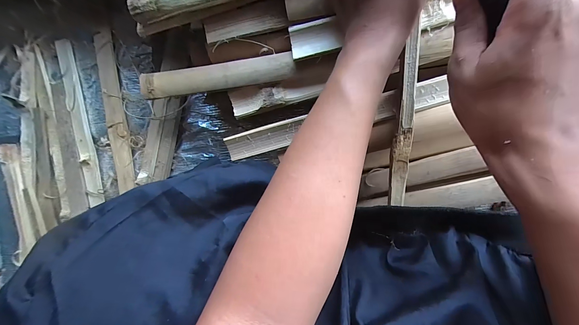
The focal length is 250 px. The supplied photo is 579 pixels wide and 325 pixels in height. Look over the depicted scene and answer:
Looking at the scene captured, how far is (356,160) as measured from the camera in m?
0.193

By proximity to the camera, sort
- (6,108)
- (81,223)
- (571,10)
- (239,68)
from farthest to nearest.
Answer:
(6,108) > (239,68) > (81,223) > (571,10)

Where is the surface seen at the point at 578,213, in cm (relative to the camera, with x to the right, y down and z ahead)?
(16.5, 2.9, 14.3)

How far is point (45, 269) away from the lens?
0.624 ft

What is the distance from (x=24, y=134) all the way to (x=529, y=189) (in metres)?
0.615

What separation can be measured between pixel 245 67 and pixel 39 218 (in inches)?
15.83

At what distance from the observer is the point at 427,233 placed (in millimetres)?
278

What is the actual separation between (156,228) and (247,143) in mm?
126

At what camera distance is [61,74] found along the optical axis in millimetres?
401

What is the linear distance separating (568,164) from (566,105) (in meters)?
0.035

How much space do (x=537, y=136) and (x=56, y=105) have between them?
57.2 cm

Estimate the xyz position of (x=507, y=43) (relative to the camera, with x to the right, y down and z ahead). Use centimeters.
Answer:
(12.7, -6.9, 14.7)

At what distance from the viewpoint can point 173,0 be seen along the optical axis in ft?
0.826

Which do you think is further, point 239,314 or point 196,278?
point 196,278

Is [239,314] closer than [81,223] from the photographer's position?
Yes

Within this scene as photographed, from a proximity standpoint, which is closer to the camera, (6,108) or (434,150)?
(434,150)

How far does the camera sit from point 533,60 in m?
0.142

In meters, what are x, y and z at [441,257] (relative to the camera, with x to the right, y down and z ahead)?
(0.156, 0.098, 0.258)

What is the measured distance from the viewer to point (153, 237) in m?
0.228

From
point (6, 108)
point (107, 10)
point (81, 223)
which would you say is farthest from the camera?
point (6, 108)

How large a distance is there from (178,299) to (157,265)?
0.035 meters

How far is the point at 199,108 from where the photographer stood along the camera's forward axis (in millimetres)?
379

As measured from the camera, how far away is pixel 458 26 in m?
0.182
